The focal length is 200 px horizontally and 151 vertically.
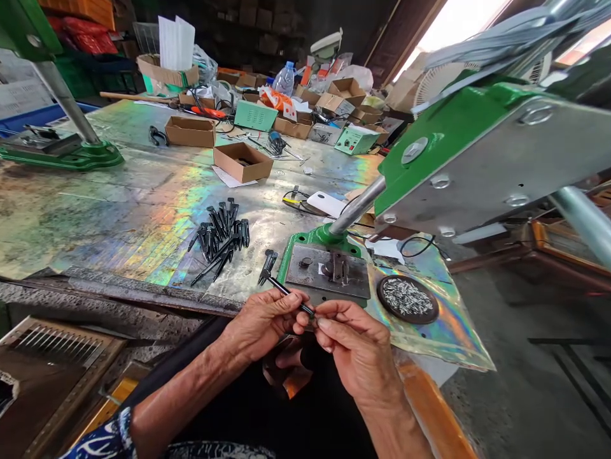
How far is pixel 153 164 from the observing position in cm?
50.5

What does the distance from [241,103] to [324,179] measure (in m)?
0.525

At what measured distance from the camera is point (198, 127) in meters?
0.608

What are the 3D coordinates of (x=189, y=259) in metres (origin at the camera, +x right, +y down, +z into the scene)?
(-0.226, 0.078, 0.354)

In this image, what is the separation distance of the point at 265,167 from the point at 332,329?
1.795ft

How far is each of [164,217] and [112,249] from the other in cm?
13.1

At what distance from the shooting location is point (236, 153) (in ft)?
2.033

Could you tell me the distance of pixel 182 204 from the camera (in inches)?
17.36

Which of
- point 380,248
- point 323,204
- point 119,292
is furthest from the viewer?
point 323,204

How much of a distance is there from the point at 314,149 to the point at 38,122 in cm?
123.8

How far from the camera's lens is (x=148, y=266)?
317mm

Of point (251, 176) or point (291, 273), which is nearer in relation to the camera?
point (291, 273)

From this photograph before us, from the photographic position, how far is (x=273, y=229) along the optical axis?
0.476 m

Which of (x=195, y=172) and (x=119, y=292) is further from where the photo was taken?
(x=195, y=172)

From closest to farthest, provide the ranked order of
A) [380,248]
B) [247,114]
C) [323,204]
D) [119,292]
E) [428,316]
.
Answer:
[119,292] < [428,316] < [380,248] < [323,204] < [247,114]

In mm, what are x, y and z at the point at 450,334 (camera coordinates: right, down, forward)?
(261, 261, 438)

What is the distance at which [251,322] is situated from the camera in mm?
207

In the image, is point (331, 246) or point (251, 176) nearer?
point (331, 246)

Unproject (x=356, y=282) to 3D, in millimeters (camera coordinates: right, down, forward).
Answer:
(87, 128, 390)

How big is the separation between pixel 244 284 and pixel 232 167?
0.420m

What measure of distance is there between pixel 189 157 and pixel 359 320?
0.694 meters

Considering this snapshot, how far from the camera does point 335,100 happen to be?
1.017 metres

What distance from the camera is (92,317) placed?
1.955ft
